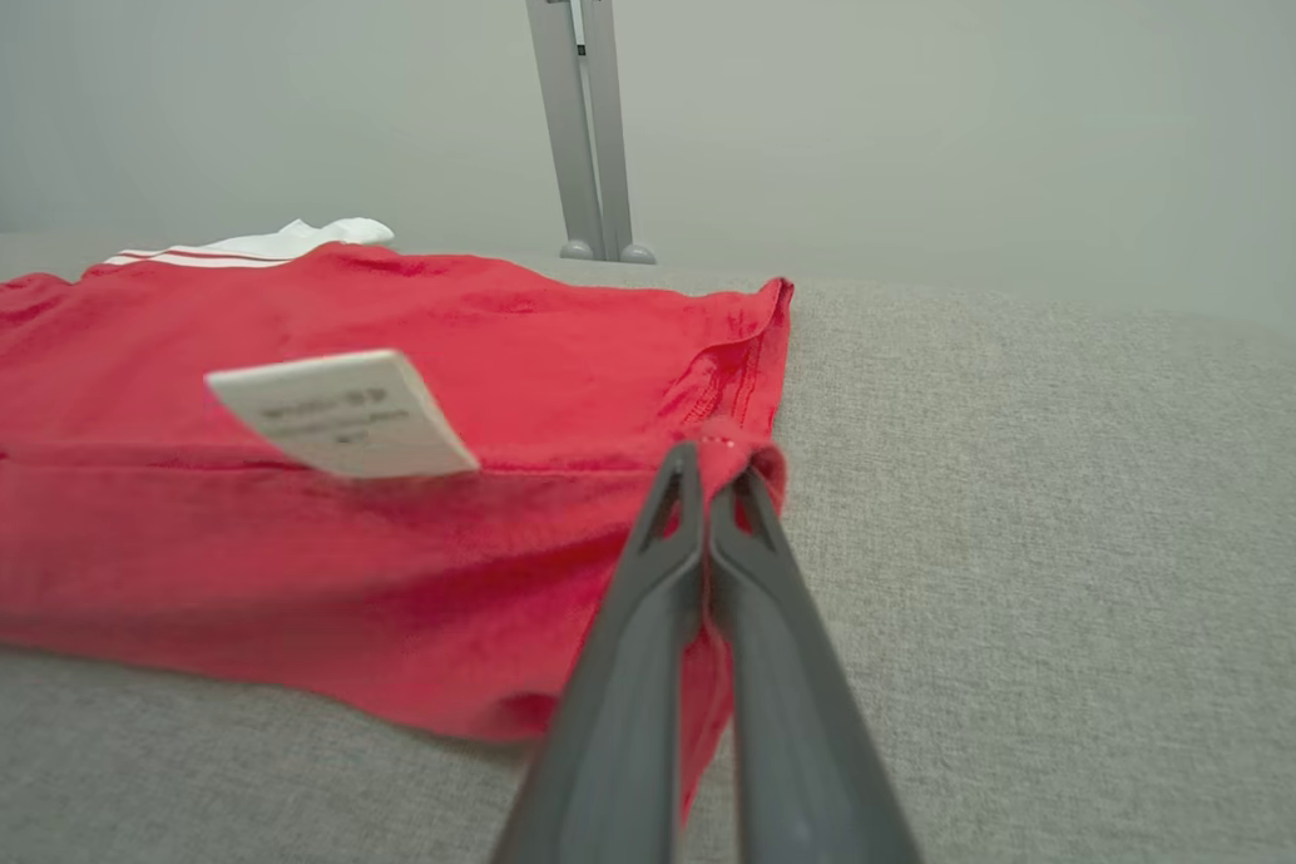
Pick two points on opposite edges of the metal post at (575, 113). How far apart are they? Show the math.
Physical span: about 8.0 cm
Opposite edges: (545, 118), (621, 107)
Span in the image = sqrt((621 - 545)^2 + (118 - 107)^2) = 77 px
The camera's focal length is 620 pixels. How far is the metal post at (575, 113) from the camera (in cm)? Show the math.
Distance = focal length * physical span / span in the image = 620 * 8.0 / 77 = 64.4 cm
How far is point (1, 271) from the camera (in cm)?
39.4
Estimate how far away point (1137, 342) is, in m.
0.31
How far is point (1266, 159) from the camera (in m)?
0.50
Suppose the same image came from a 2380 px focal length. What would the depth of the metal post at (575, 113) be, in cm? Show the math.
Distance = focal length * physical span / span in the image = 2380 * 8.0 / 77 = 247.3 cm
